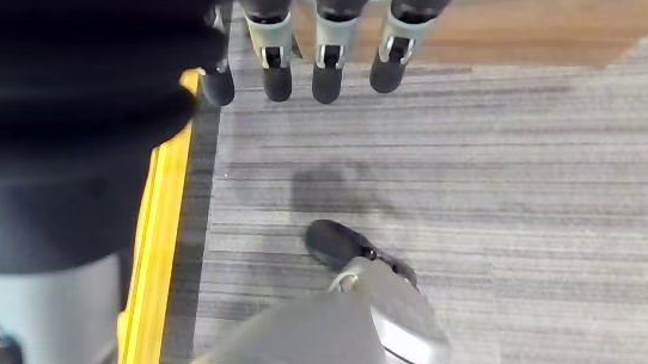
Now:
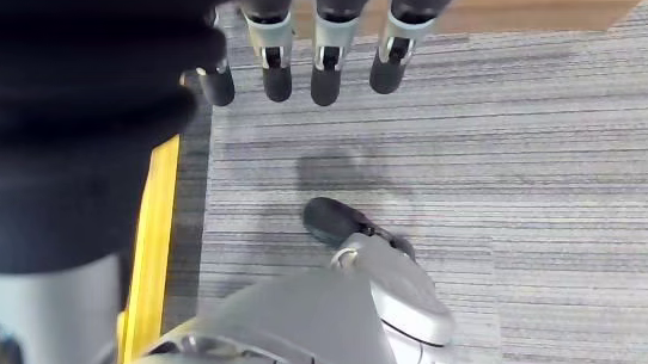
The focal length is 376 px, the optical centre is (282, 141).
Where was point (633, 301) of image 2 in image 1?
[631, 333]
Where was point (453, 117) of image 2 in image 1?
[456, 145]
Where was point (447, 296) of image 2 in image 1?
[448, 323]
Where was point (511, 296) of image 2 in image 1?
[511, 325]
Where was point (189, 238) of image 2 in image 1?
[190, 256]
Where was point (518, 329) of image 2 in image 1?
[518, 358]
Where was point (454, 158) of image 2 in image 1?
[457, 185]
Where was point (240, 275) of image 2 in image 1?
[241, 295]
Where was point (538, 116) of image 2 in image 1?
[539, 146]
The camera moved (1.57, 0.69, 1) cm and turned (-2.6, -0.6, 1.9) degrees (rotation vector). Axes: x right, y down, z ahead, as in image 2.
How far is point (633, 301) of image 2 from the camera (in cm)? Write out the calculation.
Match in image 1: (631, 333)
Lens distortion: small
Without the rotation = (631, 333) rotated by (2.6, 0.6, -1.9) degrees = (637, 302)
Disparity in x = 637 − 633 = 4 px, too small to triangulate
Estimated depth ≈ 50.8 cm
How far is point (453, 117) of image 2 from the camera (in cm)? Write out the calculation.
Match in image 1: (456, 145)
Lens distortion: small
Without the rotation = (456, 145) rotated by (2.6, 0.6, -1.9) degrees = (461, 122)
Disparity in x = 461 − 453 = 8 px, too small to triangulate
Estimated depth ≈ 60.5 cm
